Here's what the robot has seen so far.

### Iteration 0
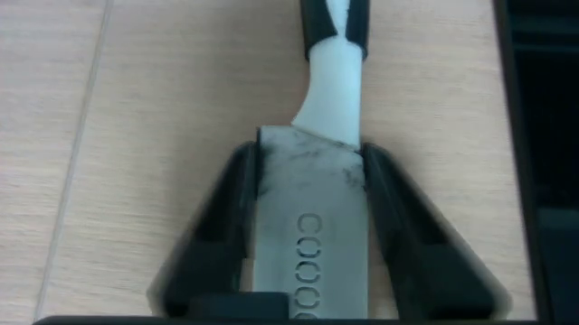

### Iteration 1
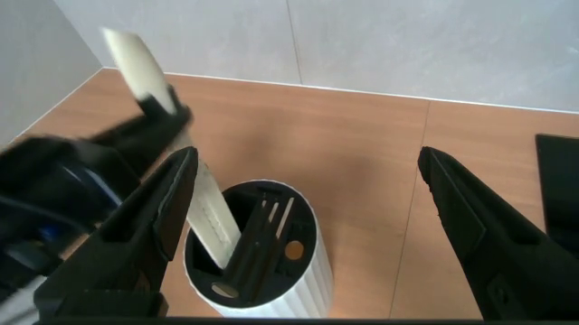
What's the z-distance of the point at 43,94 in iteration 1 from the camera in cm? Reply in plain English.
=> The estimated depth of the point at 43,94 in iteration 1 from the camera is 92.1 centimeters.
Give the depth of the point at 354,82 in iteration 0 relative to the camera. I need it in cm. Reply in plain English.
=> The range from the camera to the point at 354,82 in iteration 0 is 13.1 centimeters.
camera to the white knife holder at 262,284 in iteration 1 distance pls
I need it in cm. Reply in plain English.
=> The white knife holder at 262,284 in iteration 1 has a depth from the camera of 28.6 centimeters.
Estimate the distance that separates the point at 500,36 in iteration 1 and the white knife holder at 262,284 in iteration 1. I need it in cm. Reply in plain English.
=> The actual distance between the point at 500,36 in iteration 1 and the white knife holder at 262,284 in iteration 1 is close to 59.0 centimeters.
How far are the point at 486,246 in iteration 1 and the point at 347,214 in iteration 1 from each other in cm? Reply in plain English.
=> The estimated distance from the point at 347,214 in iteration 1 to the point at 486,246 in iteration 1 is 47.1 centimeters.
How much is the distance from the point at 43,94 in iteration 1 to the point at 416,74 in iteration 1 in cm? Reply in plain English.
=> Measured in 3D, the distance from the point at 43,94 in iteration 1 to the point at 416,74 in iteration 1 is 108.8 centimeters.
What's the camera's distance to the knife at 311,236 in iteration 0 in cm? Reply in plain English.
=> The camera depth at the knife at 311,236 in iteration 0 is 11.4 centimeters.
